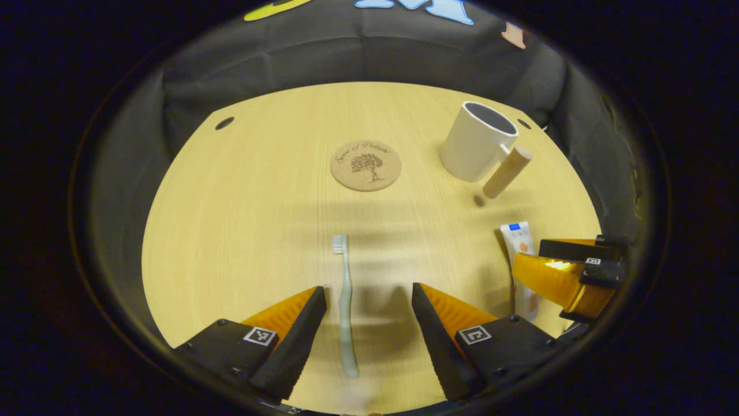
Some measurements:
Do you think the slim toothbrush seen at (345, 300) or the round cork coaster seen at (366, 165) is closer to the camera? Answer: slim toothbrush
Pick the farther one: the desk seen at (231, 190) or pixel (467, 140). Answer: desk seen at (231, 190)
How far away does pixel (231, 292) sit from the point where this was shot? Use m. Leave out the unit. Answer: 0.171
